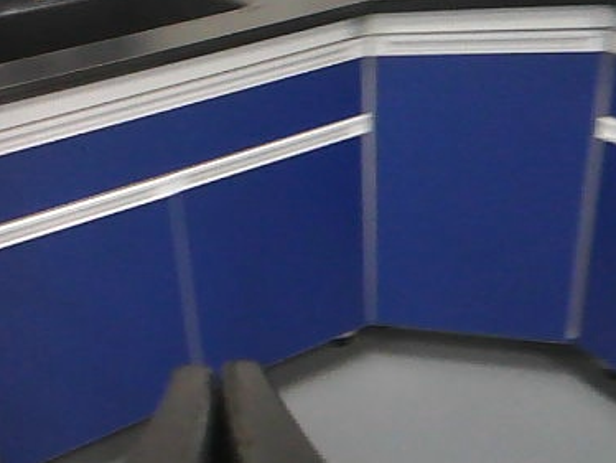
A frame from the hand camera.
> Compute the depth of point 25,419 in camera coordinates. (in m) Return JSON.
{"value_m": 1.342}
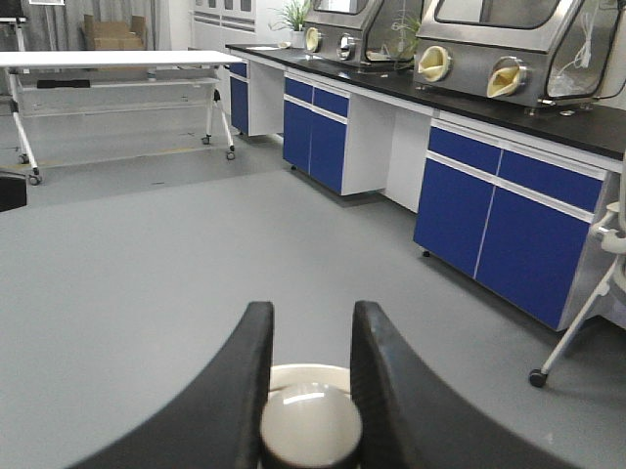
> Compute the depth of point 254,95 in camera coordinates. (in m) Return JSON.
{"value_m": 3.850}
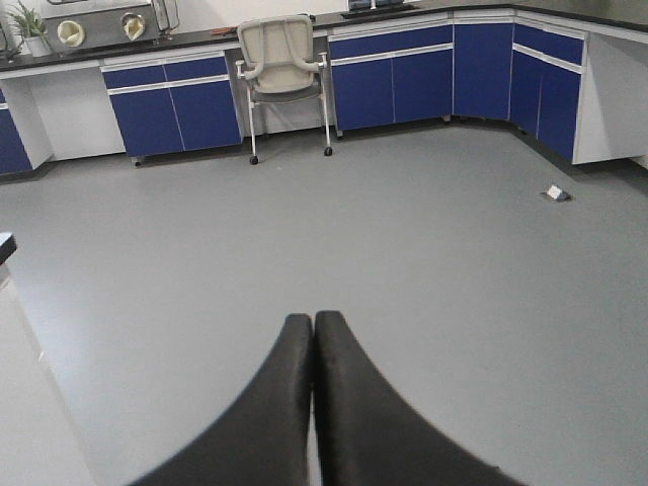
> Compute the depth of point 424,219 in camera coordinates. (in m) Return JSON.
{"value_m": 2.241}
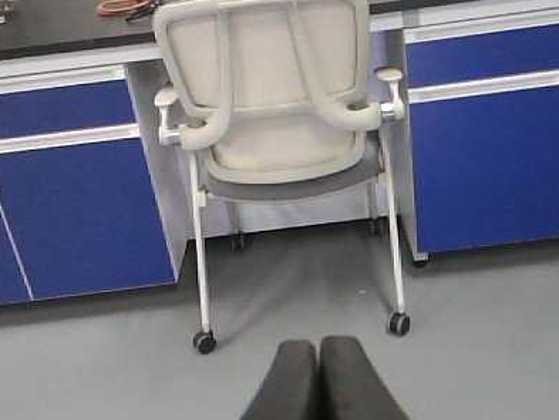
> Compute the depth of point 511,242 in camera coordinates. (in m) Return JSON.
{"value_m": 1.860}
